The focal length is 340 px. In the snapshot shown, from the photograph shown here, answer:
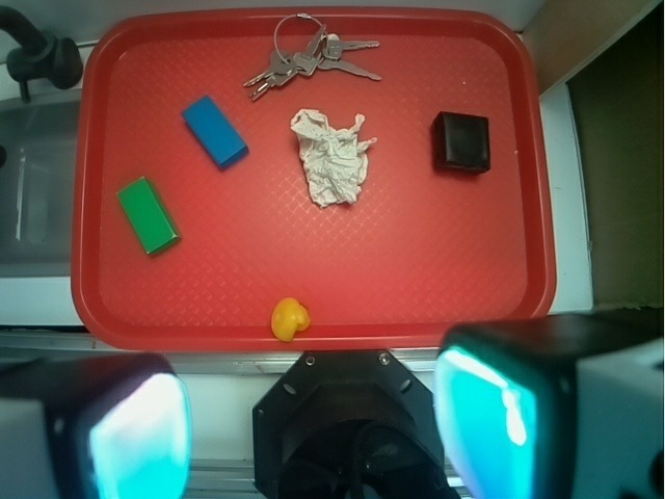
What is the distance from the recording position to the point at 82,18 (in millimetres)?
285

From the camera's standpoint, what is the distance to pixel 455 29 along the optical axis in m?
0.303

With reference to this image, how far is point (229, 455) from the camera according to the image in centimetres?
27.5

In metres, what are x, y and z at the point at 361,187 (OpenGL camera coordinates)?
(0.039, 0.057, -0.293)

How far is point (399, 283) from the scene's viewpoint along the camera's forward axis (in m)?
0.288

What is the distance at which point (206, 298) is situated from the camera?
282mm

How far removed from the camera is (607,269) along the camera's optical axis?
28.1cm

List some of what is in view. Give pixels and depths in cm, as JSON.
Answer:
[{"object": "green rectangular block", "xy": [147, 216], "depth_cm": 28.0}, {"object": "small black box", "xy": [461, 142], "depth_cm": 27.3}, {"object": "blue rectangular block", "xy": [216, 132], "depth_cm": 28.1}, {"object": "textured red plastic tray", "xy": [311, 280], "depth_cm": 28.6}, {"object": "small yellow rubber duck", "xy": [290, 318], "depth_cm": 26.1}]

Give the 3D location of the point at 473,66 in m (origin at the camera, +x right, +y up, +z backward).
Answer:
(0.146, 0.175, -0.306)

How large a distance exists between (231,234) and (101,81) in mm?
187

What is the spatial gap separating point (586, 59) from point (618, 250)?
159 mm

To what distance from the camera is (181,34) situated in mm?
300

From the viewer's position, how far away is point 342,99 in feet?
0.979

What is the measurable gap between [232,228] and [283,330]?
9.5 centimetres

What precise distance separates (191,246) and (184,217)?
0.026m
